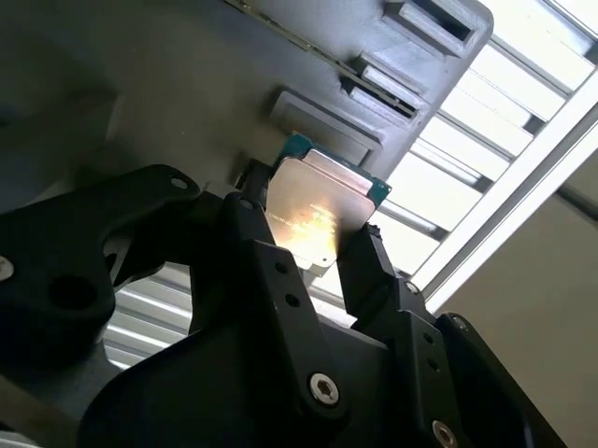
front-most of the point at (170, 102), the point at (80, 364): point at (80, 364)
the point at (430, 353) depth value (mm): 86
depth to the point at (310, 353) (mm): 67
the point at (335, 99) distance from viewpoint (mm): 183
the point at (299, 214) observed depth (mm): 142
